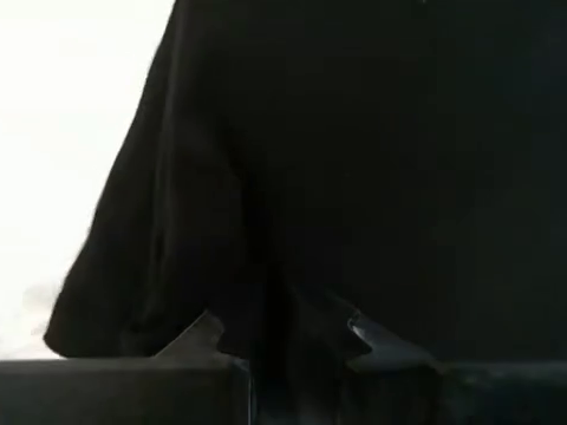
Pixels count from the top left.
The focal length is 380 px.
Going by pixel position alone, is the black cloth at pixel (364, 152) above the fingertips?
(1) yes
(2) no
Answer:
(1)
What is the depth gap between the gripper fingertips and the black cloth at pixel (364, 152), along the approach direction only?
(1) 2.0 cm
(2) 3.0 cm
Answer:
(2)
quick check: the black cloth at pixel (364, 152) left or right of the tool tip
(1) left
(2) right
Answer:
(2)
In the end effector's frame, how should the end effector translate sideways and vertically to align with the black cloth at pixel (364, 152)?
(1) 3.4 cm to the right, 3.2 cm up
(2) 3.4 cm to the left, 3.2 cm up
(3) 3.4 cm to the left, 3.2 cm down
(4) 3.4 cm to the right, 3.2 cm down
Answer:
(1)
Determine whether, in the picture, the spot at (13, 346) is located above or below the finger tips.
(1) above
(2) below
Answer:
(2)
